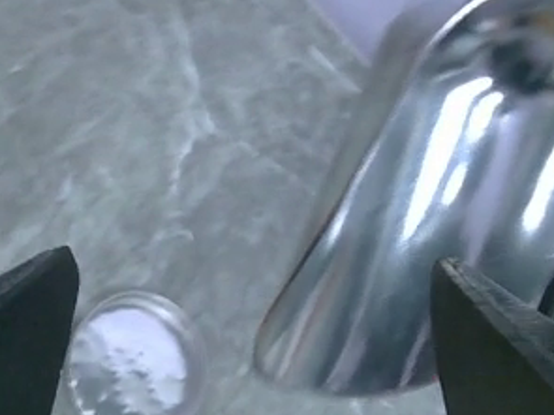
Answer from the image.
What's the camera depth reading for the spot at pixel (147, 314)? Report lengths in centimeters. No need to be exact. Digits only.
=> 45
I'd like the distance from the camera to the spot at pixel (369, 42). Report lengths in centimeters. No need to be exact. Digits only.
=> 70
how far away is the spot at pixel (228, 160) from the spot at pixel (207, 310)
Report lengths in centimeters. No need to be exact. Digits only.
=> 11
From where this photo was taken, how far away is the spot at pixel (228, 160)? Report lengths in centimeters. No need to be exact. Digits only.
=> 53
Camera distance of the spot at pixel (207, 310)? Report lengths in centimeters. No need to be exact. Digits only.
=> 48
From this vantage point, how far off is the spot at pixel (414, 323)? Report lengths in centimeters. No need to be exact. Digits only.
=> 16
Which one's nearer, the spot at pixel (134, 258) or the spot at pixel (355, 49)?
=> spot at pixel (134, 258)
